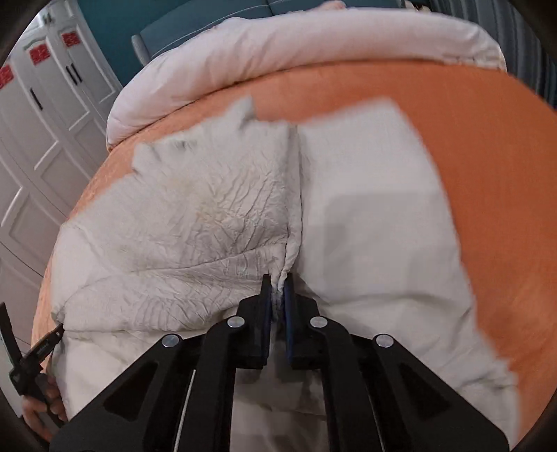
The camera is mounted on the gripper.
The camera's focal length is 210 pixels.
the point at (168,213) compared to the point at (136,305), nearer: point at (136,305)
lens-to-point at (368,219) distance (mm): 138
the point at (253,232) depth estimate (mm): 141
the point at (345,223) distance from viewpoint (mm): 141
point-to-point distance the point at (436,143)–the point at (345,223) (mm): 165
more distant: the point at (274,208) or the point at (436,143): point at (436,143)
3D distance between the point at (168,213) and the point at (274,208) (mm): 104
